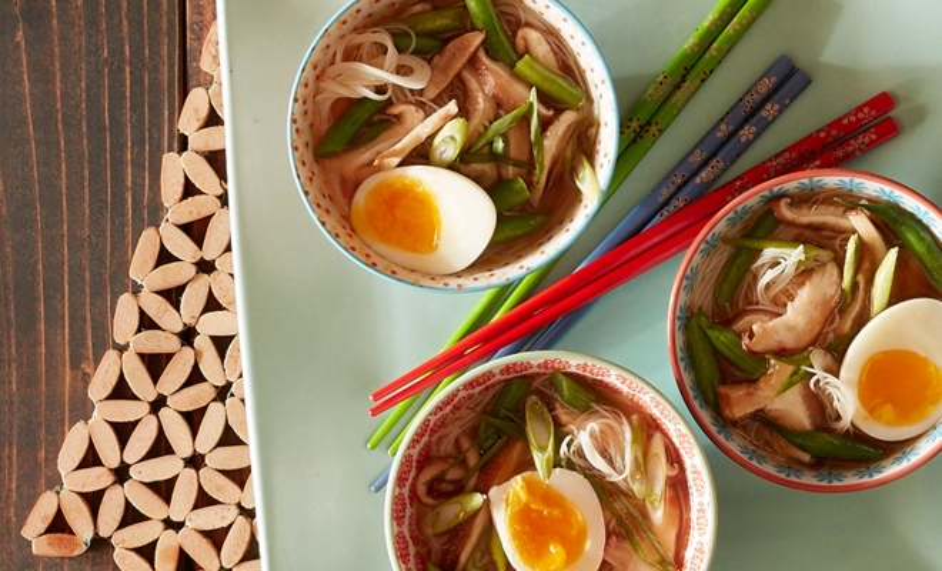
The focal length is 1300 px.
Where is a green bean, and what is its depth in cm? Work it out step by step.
Location: (827, 444)
Opposite edges: (760, 418), (882, 456)
Apparent size = √((882 - 760)² + (456 - 418)²) = 128 px
Actual size ≈ 4.7 cm
Depth = focal length × actual size / apparent size = 1300 × 4.7 / 128 = 47.7 cm
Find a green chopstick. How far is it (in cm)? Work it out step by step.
Location: (454, 339)
Opposite edges: (368, 447), (505, 284)
Apparent size = √((505 - 368)² + (447 - 284)²) = 213 px
Actual size ≈ 8.2 cm
Depth = focal length × actual size / apparent size = 1300 × 8.2 / 213 = 50.0 cm
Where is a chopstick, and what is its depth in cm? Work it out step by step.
Location: (584, 284)
Opposite edges: (374, 400), (888, 117)
Apparent size = √((888 - 374)² + (400 - 117)²) = 587 px
Actual size ≈ 22.0 cm
Depth = focal length × actual size / apparent size = 1300 × 22.0 / 587 = 48.7 cm
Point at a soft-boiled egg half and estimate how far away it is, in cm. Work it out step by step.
Location: (424, 217)
Opposite edges: (351, 204), (493, 230)
Apparent size = √((493 - 351)² + (230 - 204)²) = 144 px
Actual size ≈ 5.4 cm
Depth = focal length × actual size / apparent size = 1300 × 5.4 / 144 = 48.8 cm
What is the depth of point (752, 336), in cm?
47.7
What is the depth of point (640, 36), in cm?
50.0
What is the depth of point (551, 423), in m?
0.49
